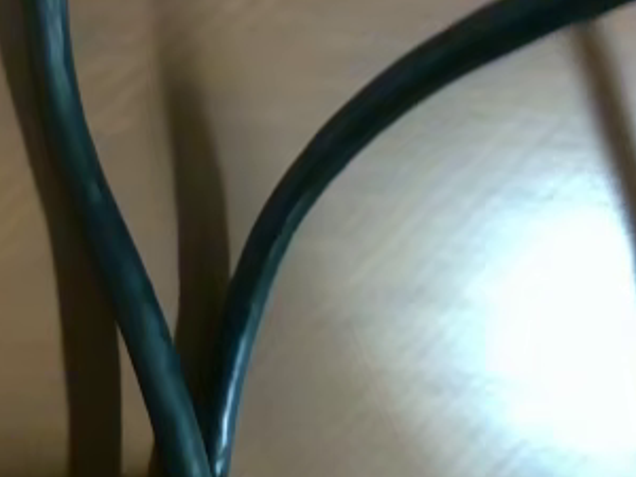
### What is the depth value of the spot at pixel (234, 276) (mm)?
100 millimeters.

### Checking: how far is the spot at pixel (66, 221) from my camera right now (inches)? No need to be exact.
4 inches.

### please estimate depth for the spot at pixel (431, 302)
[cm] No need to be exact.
11 centimeters.

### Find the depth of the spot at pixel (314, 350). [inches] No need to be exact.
4 inches.

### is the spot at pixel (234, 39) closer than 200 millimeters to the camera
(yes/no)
Yes.

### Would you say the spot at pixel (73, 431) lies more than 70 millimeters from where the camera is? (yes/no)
Yes.

